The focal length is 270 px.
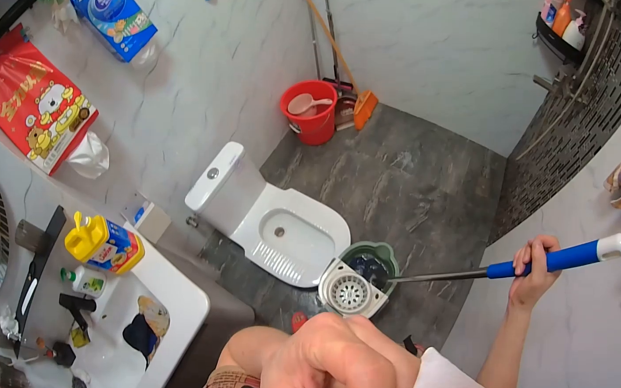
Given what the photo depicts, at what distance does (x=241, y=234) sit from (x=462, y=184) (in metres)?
1.32

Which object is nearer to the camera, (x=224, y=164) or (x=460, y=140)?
(x=224, y=164)

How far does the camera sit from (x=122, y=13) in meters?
0.53

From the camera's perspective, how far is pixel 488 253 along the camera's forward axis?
1.19 m

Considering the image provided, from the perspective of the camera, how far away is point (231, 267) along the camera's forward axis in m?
1.53

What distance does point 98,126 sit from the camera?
27.79 inches

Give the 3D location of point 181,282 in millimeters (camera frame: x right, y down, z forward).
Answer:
(-363, 253, 678)

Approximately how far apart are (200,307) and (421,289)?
1081 millimetres

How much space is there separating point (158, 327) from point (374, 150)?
1486 millimetres

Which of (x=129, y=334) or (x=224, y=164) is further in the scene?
(x=224, y=164)

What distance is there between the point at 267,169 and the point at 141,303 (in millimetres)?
1137

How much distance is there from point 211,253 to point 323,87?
1195 mm

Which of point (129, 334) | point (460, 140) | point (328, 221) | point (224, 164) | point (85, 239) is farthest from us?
point (460, 140)

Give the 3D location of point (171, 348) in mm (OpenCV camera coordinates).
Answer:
(-374, 427, 582)

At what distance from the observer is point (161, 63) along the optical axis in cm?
83.3

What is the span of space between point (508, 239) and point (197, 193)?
1.45 metres

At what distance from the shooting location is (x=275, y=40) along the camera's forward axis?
1.31 meters

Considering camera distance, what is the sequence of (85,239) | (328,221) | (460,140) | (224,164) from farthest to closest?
(460,140)
(328,221)
(224,164)
(85,239)

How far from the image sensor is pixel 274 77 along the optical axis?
1448 millimetres

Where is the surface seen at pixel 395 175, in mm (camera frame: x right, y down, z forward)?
(508, -111, 1575)

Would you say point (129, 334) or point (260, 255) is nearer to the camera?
point (129, 334)

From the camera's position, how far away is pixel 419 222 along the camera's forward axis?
142.4 centimetres

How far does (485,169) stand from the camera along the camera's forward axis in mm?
1452
